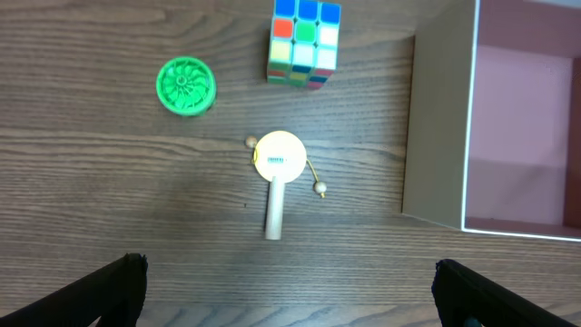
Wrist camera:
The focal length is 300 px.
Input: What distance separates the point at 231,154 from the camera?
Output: 28.7 cm.
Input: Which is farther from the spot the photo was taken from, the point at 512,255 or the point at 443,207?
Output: The point at 512,255.
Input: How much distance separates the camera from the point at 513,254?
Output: 31.6 cm.
